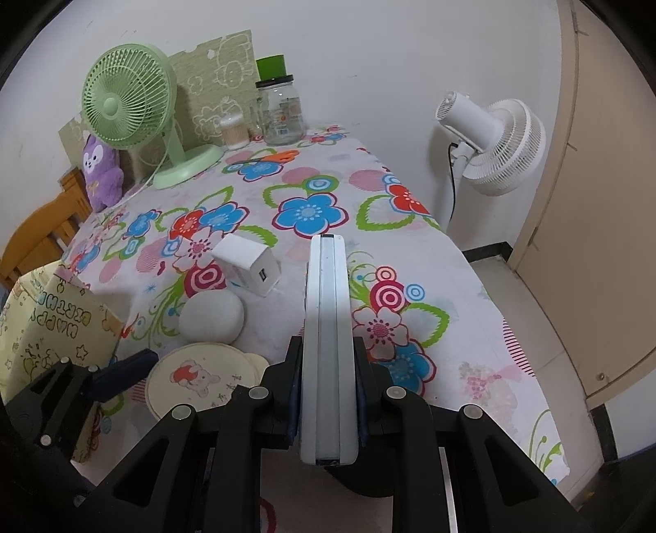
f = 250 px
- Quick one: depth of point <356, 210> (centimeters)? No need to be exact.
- 26cm
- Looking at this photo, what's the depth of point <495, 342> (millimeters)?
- 149mm
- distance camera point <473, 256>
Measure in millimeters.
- 1095mm
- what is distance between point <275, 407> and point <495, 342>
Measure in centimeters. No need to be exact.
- 16cm
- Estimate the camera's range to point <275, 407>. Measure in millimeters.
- 73mm
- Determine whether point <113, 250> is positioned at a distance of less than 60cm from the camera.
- Yes
